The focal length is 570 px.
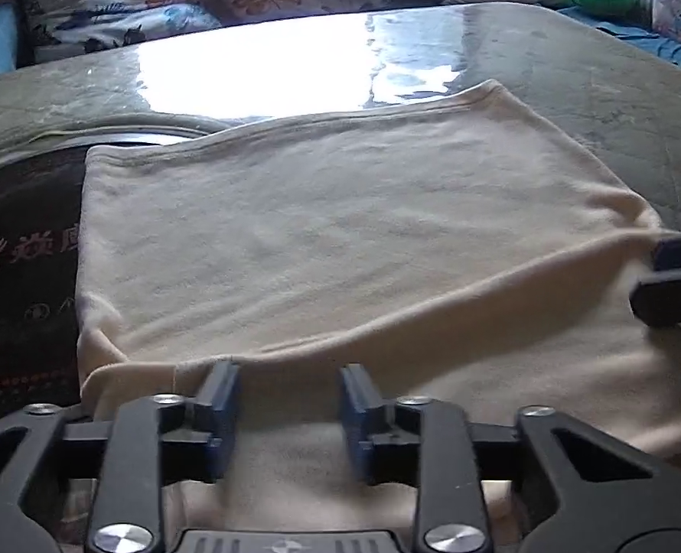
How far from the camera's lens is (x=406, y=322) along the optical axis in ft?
0.640

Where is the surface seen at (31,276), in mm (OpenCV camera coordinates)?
(-150, 2, 249)

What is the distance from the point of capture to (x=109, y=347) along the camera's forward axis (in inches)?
7.72

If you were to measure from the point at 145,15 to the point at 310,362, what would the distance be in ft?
5.637

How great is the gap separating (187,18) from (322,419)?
5.656ft

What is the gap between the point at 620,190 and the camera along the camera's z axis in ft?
0.912

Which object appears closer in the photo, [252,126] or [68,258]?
[68,258]

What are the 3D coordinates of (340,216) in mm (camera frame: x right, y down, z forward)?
(0, -29, 276)

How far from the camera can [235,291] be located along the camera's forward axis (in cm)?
23.6

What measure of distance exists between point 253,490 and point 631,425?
12.3cm

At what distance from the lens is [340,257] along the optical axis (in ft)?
0.825

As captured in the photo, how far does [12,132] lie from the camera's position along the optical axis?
1.241 ft

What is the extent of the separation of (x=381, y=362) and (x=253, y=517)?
69 mm

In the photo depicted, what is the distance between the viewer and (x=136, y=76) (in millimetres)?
458

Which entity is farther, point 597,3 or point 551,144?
point 597,3

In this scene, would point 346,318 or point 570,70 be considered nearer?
point 346,318

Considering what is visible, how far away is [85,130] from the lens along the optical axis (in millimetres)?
376

